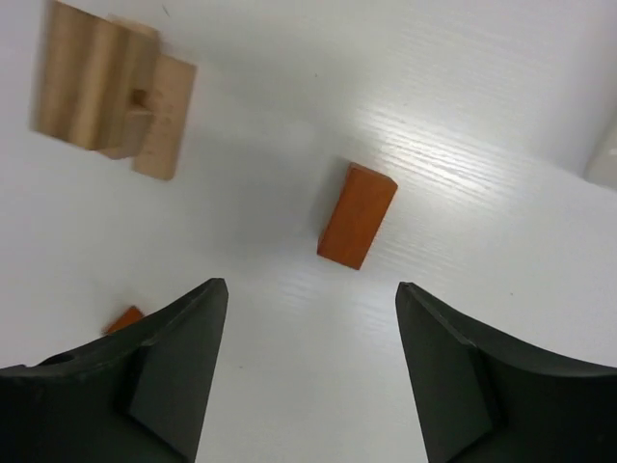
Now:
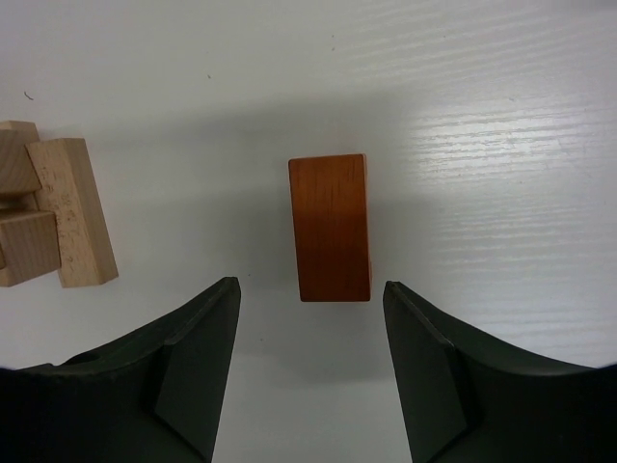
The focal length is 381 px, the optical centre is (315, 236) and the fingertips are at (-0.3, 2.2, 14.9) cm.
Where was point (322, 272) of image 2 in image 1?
[338, 243]
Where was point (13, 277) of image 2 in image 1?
[118, 153]
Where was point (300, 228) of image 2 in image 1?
[338, 212]
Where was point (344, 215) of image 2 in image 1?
[369, 217]
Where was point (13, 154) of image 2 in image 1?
[145, 57]
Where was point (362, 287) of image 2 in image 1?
[357, 262]
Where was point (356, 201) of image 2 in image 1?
[380, 212]
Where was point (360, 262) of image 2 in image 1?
[364, 247]
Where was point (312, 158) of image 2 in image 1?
[368, 174]
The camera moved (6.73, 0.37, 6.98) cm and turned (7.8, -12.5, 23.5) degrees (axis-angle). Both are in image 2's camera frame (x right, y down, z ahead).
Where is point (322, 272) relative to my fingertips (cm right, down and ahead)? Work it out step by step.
In image 1: (338, 243)
Lens distortion: small
Without the rotation = (338, 243) rotated by (-7.8, 12.5, -23.5) degrees = (434, 268)
Shift in x = 434 - 322 = 112 px
Pixels from centre = 434 - 315 = 119 px
Depth = (focal length * move right - pixels from centre * move ahead) / shift = (381 * 6.73 - 119 * 6.98) / 112 = (2564.13 - 830.62) / 112 = 1733.51 / 112 = 15.5 cm
Right of the camera = (x - centre x) * depth / focal length = (322 - 315) * 15.5 / 381 = 0.3 cm
Down from the camera = (y - centre y) * depth / focal length = (272 - 236) * 15.5 / 381 = 1.5 cm
From the fingertips = (right, down, depth) - fingertips = (0.3, 1.5, 15.5) - (-0.3, 2.2, 14.9) = (0.6, -0.7, 0.6) cm
Between the fingers? maybe
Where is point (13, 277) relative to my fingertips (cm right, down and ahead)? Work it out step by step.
In image 1: (118, 153)
Lens distortion: small
Without the rotation = (118, 153) rotated by (-7.8, 12.5, -23.5) degrees = (208, 271)
Shift in x = 208 - 13 = 195 px
Pixels from centre = 208 - 315 = -107 px
Depth = (focal length * move right - pixels from centre * move ahead) / shift = (381 * 6.73 - (-107) * 6.98) / 195 = (2564.13 - (-746.86)) / 195 = 3310.99 / 195 = 17.0 cm
Right of the camera ~ -13.7 cm
Down from the camera ~ 1.9 cm
From the fingertips = (right, down, depth) - fingertips = (-13.7, 1.9, 17.0) - (-0.3, 2.2, 14.9) = (-13.4, -0.3, 2.1) cm
Between the fingers? no
